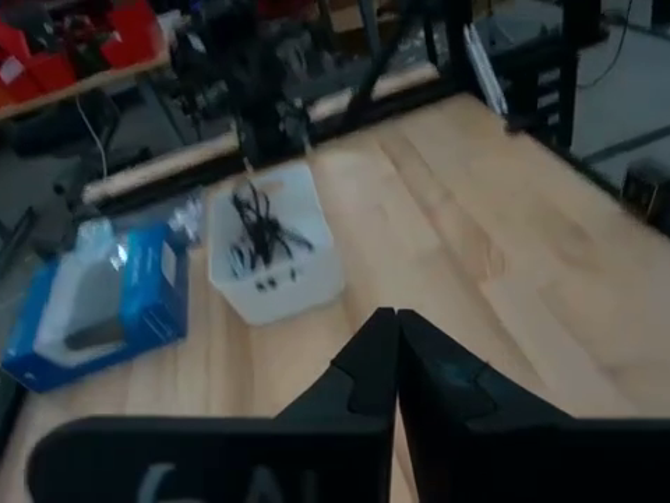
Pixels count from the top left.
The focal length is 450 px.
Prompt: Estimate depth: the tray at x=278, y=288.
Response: 495 mm

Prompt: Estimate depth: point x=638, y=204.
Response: 464 mm

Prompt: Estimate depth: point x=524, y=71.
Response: 801 mm

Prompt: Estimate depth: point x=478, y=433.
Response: 56 mm

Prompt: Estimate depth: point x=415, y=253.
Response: 536 mm

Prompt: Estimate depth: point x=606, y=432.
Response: 35 mm

